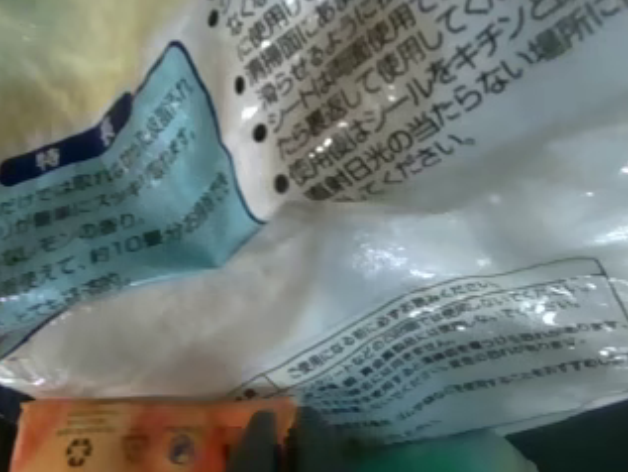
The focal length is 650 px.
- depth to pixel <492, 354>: 9.5 cm
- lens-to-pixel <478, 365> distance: 9.8 cm
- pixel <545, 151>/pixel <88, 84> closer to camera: pixel <545, 151>
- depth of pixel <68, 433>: 10.1 cm
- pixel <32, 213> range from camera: 9.0 cm
